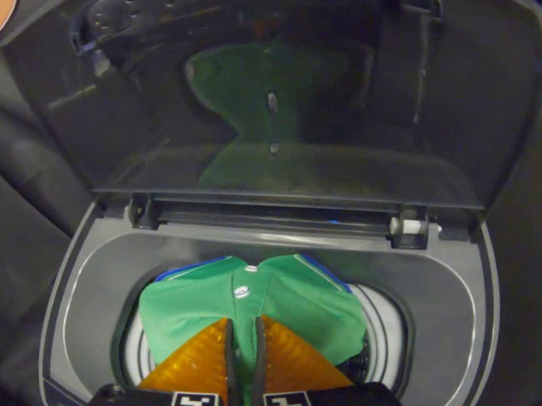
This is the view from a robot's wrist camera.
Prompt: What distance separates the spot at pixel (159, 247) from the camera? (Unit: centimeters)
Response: The spot at pixel (159, 247) sits about 22.1 cm away.

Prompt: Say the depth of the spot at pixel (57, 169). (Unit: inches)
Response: Depth: 25.4 in.

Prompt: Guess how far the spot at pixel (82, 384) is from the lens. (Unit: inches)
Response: About 4.6 in from the camera.

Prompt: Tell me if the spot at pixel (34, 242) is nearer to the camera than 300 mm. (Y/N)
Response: N

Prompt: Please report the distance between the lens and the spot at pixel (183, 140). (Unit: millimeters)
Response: 180 mm, roughly.

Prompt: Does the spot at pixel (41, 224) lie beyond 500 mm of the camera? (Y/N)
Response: Y

